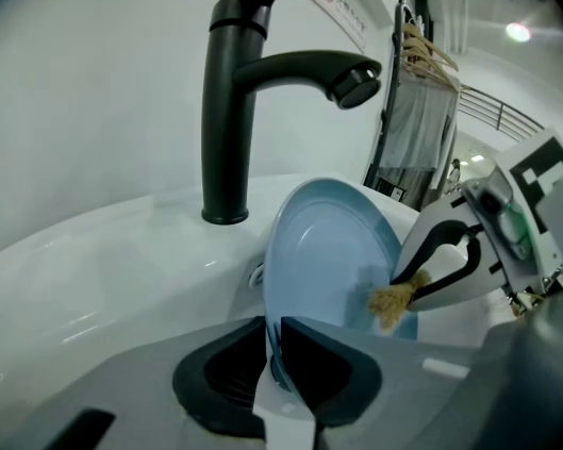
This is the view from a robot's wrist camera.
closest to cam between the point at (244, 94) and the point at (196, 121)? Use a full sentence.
Comparing the point at (244, 94) and the point at (196, 121), the smaller distance from the camera belongs to the point at (244, 94).

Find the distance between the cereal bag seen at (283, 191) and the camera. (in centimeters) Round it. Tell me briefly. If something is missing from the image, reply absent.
absent

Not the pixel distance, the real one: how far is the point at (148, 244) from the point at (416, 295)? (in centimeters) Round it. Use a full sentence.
distance from the point at (148, 244) to the point at (416, 295) is roughly 23cm

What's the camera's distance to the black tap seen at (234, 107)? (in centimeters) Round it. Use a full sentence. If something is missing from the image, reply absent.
The black tap seen at (234, 107) appears at a camera distance of 9cm.

